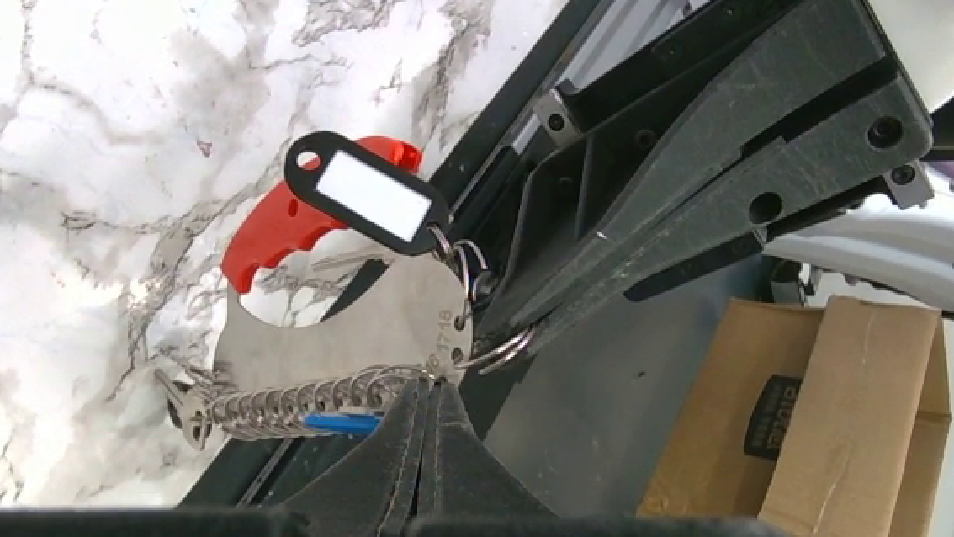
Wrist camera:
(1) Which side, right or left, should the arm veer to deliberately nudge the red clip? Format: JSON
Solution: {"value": "left"}
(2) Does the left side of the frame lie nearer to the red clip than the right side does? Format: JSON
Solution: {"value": "yes"}
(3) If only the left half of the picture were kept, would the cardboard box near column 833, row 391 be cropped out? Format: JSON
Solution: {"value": "yes"}
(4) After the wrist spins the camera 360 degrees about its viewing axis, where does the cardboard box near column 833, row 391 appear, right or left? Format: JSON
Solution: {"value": "right"}
